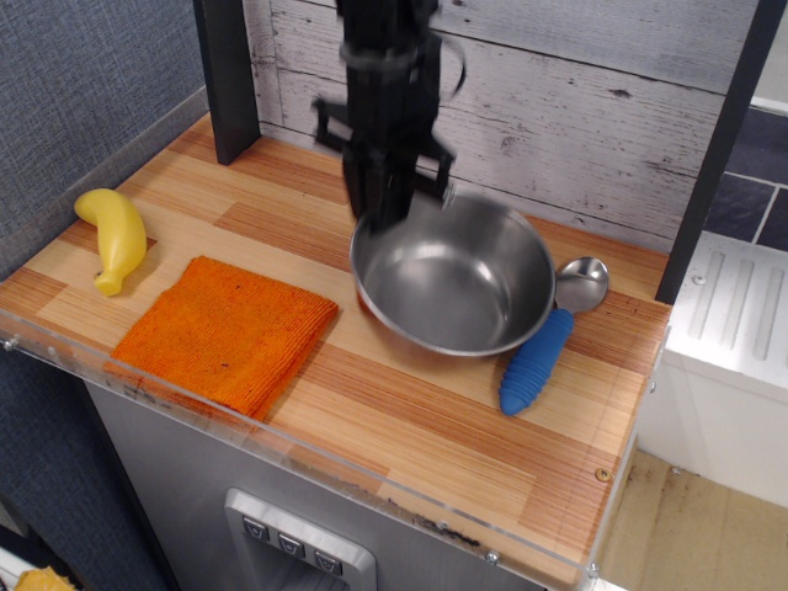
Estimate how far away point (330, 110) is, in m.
0.424
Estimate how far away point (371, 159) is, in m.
0.426
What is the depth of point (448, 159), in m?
0.386
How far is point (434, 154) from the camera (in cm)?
38.8
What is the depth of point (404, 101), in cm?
39.7
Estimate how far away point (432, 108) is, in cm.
41.8
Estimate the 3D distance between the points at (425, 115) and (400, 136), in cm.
2.4
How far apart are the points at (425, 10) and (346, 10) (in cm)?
3.9
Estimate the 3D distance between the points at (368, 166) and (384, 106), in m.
0.050
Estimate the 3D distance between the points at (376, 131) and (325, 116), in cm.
5.4
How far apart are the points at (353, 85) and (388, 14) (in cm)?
4.7
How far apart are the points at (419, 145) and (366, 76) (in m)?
0.044
